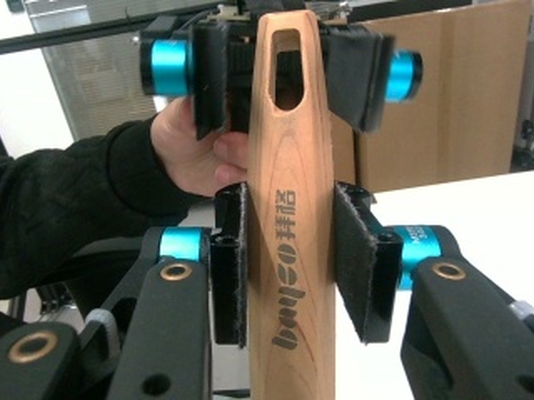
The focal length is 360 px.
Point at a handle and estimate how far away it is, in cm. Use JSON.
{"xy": [292, 289], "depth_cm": 9.7}
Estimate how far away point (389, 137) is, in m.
1.83
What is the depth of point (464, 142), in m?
1.84
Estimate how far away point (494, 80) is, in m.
1.73
